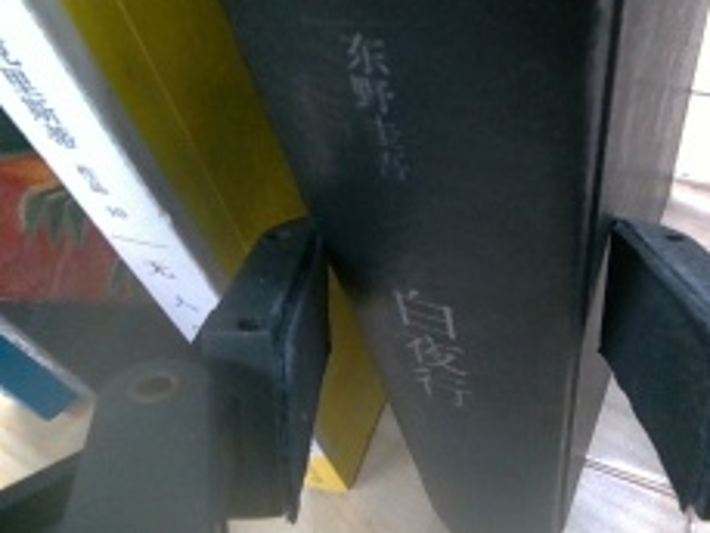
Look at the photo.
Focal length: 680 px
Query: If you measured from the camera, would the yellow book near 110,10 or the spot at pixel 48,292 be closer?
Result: yellow book near 110,10
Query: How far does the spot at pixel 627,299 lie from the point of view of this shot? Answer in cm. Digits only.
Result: 8.8
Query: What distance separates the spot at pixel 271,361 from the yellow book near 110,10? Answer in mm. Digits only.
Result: 41
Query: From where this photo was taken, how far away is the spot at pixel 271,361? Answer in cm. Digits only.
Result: 7.3
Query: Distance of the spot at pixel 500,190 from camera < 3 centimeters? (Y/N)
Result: N.
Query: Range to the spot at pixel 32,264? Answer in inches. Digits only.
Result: 5.7
